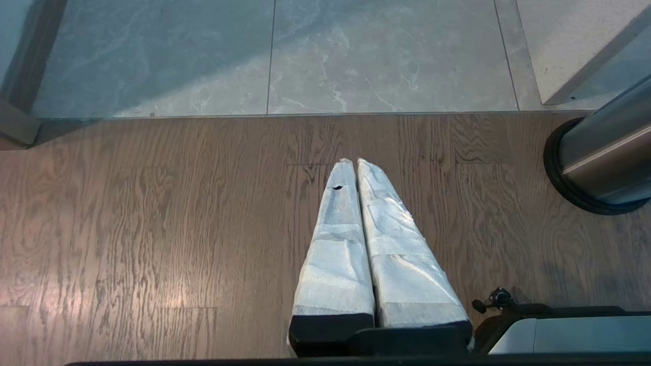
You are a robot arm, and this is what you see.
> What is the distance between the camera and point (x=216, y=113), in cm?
roughly 81.9 cm
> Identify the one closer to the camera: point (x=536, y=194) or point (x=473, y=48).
point (x=536, y=194)
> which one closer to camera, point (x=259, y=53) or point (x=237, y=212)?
point (x=237, y=212)
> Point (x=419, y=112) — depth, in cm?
roughly 80.7 cm
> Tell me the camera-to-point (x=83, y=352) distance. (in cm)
roughly 65.3 cm
